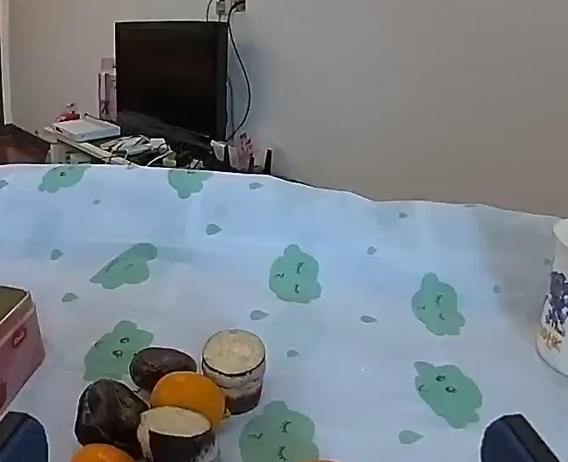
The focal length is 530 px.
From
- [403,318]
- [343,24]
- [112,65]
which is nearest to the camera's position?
[403,318]

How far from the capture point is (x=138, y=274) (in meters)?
0.44

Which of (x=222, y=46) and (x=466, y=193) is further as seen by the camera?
(x=222, y=46)

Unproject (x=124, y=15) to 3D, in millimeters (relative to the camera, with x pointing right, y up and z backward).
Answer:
(-790, 1093, -2421)

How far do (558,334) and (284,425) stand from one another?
211 mm

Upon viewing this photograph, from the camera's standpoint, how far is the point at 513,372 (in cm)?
34.3

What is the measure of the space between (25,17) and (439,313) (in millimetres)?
3949

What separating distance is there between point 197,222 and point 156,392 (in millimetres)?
231

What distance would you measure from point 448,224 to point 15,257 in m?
0.40

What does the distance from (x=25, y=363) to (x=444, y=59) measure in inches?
52.69

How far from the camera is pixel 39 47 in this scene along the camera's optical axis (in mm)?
3247

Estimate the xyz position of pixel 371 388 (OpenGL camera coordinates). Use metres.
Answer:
(0.056, -0.099, -0.320)

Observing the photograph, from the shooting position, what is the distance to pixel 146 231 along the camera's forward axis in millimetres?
472

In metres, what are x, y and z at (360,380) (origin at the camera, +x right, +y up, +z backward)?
(0.050, -0.096, -0.328)

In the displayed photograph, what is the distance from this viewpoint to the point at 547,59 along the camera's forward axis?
115.3 cm

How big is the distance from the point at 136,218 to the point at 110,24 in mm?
2427

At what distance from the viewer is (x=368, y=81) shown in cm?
154.8

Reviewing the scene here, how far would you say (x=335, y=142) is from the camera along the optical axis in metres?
1.69

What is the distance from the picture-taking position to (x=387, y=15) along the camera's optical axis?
1444 mm

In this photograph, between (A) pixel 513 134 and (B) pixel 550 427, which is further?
(A) pixel 513 134

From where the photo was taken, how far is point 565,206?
1206mm

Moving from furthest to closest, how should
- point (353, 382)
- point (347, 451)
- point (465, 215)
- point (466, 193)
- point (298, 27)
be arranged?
point (298, 27)
point (466, 193)
point (465, 215)
point (353, 382)
point (347, 451)

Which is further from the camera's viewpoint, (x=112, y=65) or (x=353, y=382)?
(x=112, y=65)
